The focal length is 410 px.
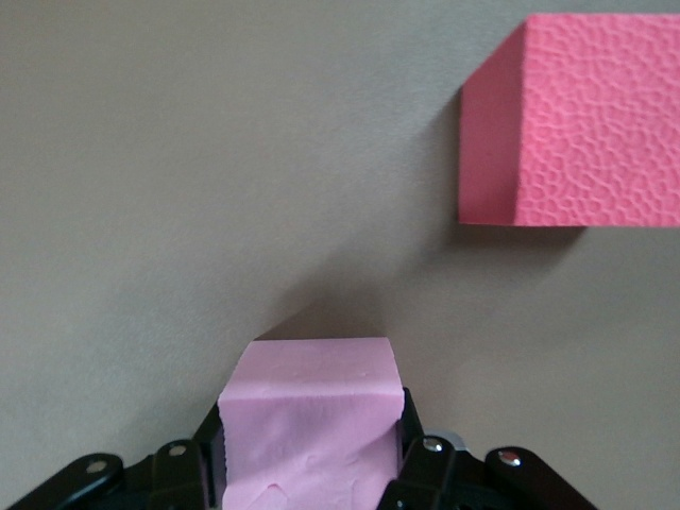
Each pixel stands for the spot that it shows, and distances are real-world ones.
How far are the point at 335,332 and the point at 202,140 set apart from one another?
0.102 metres

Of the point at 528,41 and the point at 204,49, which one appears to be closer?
the point at 528,41

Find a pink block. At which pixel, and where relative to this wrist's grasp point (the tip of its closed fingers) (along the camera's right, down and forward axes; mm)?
(309, 420), offset (0, -8, -34)

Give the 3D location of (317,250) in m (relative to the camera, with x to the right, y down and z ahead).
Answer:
(-0.011, -0.003, 0.181)

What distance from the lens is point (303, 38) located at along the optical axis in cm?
17.3

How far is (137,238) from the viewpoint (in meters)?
0.181

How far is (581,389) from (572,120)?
0.131m

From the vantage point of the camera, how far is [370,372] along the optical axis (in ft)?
0.471

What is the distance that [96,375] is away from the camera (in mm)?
187

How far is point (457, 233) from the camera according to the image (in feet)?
0.586

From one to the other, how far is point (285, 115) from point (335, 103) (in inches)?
0.86

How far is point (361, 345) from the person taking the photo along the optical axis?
0.172 metres

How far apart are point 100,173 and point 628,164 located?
0.198m

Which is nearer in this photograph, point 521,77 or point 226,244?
point 521,77

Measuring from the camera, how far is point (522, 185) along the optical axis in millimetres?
119

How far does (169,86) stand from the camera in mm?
175

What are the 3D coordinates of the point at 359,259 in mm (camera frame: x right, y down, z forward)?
(8, 1, 182)
